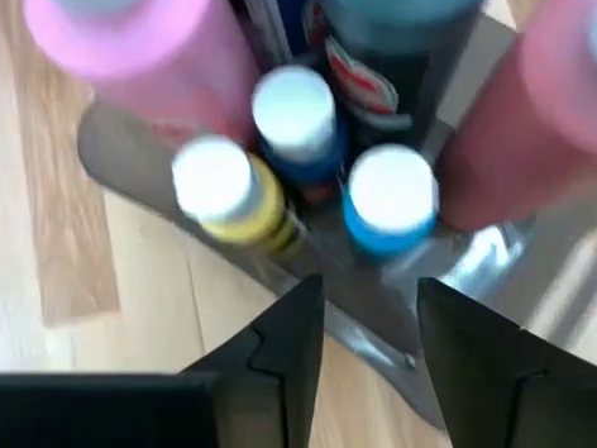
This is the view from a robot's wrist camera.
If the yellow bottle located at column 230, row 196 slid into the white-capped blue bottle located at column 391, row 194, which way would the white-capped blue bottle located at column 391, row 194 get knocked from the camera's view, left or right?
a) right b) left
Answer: a
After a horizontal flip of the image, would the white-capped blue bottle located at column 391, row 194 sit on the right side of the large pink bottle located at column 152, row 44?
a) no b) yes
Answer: a
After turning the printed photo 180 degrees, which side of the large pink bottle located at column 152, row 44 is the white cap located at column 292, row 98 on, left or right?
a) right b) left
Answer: b
